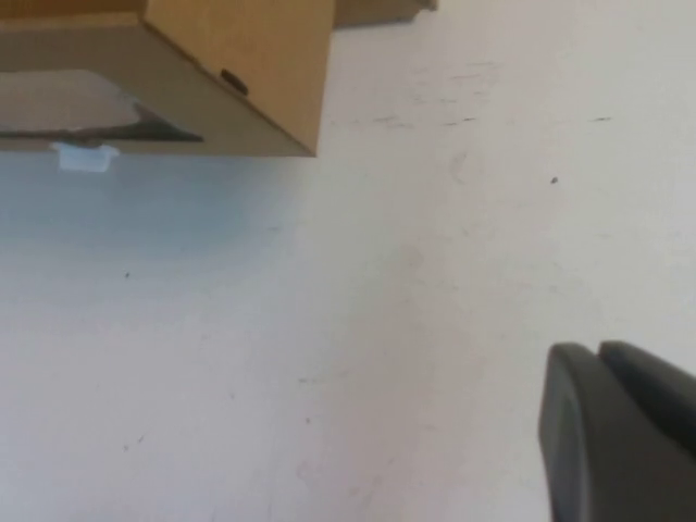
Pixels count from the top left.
delta depth the spot at pixel (32, 317) vs the spot at pixel (539, 255)?

13 cm.

From where this photo was taken, how far away is the spot at pixel (580, 230)?

37 cm.

am i right that the spot at pixel (430, 161) is further from camera than the spot at pixel (532, 472)
Answer yes or no.

Yes.

Find the distance between the spot at pixel (533, 139) and the camera.

40 cm.

Along the viewing direction, how far away is the spot at pixel (402, 108)?

45 cm.

